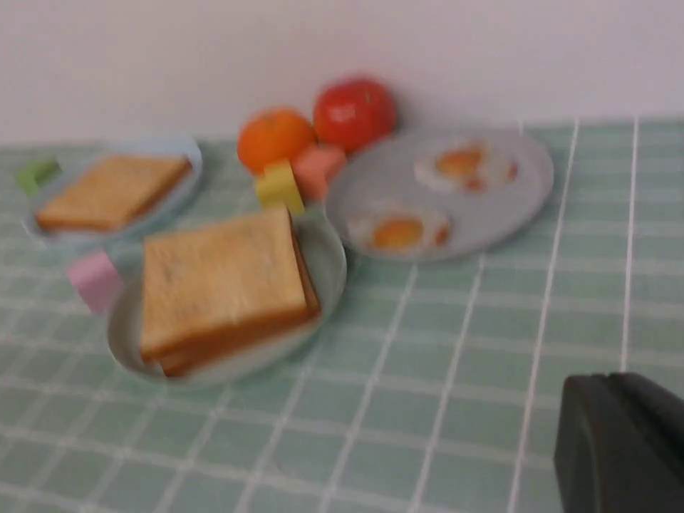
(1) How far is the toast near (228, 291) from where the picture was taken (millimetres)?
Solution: 447 mm.
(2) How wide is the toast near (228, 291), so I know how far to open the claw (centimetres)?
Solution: 11.3 cm.
